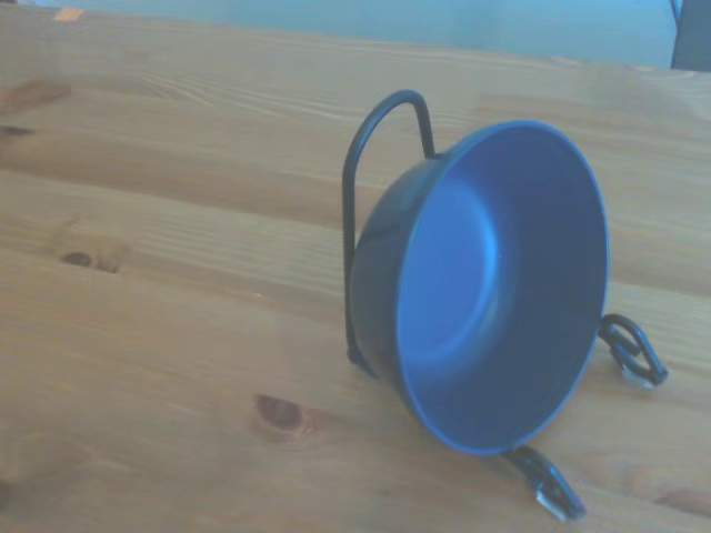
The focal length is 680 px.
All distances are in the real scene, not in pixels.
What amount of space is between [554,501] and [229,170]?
26.3 cm

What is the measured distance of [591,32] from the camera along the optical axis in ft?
2.494

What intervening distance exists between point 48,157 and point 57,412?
188mm

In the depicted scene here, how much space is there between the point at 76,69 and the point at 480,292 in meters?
0.353

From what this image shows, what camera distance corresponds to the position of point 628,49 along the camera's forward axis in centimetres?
76.3

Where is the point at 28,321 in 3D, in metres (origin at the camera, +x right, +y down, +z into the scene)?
(-0.175, 0.028, 0.371)

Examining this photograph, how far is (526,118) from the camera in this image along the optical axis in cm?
42.1

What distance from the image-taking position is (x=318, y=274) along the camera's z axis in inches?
14.52

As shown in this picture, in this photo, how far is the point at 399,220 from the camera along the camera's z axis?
0.235m

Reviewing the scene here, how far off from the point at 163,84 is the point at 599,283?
12.92 inches

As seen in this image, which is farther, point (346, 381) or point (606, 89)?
point (606, 89)

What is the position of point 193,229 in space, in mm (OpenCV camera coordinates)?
(-93, -24, 397)

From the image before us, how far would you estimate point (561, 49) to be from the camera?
78.8 cm

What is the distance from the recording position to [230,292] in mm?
367

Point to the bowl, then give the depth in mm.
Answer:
(489,284), 319 mm

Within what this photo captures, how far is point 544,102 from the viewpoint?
425 mm

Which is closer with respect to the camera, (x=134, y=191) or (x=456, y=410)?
(x=456, y=410)

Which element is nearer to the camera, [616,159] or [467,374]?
[467,374]
